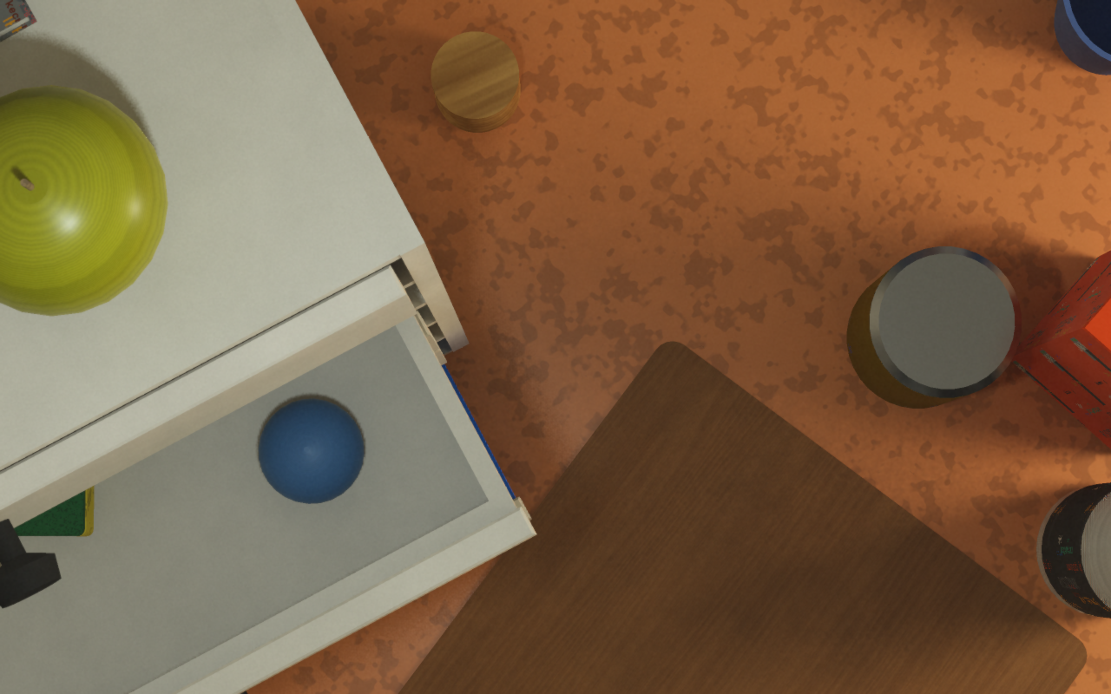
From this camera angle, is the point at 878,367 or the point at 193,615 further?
the point at 878,367

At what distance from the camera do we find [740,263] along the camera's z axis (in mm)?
1396

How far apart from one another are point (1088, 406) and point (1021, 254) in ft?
0.335

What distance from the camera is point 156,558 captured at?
1096mm

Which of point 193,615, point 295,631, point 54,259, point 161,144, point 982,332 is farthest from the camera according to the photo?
point 982,332

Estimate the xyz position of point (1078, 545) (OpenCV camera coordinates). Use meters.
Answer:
(0.251, 0.095, 1.274)

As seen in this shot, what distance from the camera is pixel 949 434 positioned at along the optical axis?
4.558 ft

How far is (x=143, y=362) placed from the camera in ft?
3.020

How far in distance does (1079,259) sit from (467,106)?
332mm

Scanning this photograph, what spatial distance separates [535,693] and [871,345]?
10.20 inches

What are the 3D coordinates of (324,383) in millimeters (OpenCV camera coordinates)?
(-96, 15, 1101)

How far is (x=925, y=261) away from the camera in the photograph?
1.285 meters

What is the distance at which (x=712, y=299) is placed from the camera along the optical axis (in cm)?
139.5

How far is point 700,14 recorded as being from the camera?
1.406m

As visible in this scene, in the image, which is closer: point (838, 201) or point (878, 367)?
point (878, 367)

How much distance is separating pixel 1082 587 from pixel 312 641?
0.442m

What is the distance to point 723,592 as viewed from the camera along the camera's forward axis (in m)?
1.382

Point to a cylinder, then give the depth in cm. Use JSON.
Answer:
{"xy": [476, 81], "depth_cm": 135.6}
